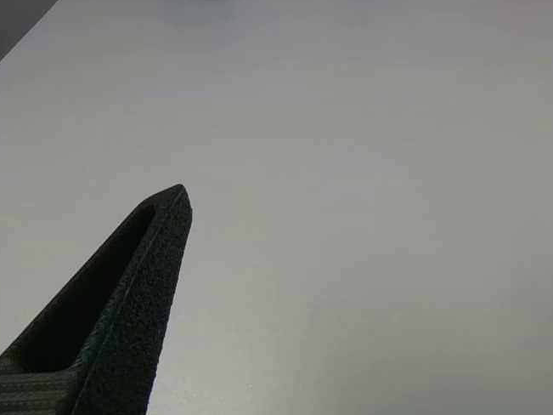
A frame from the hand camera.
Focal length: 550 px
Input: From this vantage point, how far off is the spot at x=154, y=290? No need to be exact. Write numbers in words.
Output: Ten centimetres
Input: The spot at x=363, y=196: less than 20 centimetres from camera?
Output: No
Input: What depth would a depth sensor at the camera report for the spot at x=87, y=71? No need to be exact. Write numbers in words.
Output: Forty-three centimetres
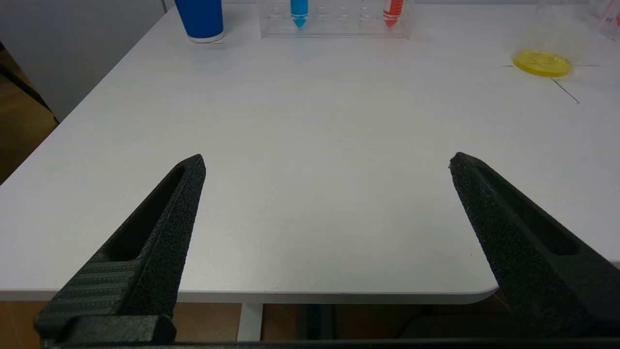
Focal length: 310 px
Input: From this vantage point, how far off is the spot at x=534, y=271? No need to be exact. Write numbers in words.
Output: Seven centimetres
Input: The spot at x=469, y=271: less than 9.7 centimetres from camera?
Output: No
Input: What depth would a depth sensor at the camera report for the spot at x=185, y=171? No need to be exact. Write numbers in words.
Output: Eleven centimetres
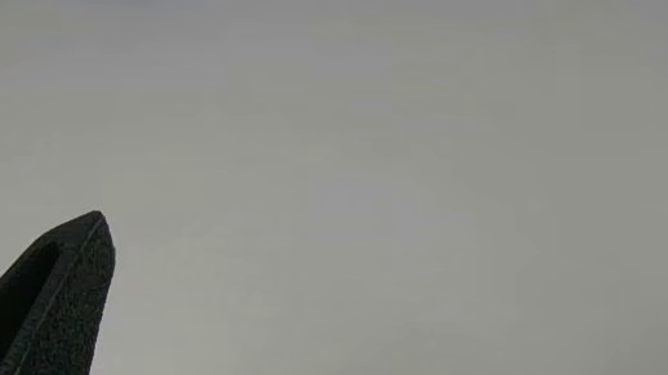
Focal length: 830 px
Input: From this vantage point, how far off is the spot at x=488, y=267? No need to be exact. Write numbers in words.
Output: Twenty-eight centimetres
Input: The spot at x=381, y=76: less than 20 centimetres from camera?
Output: No
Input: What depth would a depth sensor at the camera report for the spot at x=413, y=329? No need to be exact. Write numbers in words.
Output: Twenty-seven centimetres
